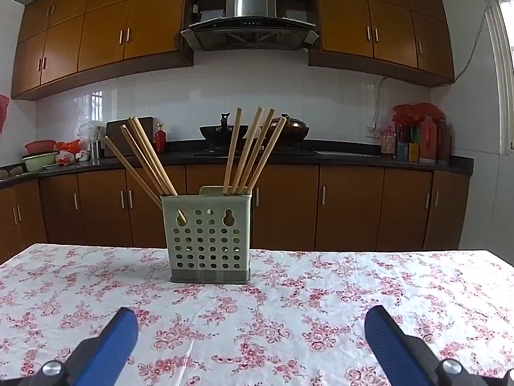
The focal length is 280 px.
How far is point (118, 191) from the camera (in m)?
1.503
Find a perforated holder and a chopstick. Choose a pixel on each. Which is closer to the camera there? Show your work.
Perforated holder: pixel (207, 243), depth ≈ 40.2 cm
Chopstick: pixel (227, 179), depth ≈ 35.8 cm
Depths: 35.8 < 40.2
Answer: chopstick
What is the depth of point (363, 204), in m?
1.530
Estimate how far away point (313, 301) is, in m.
0.377
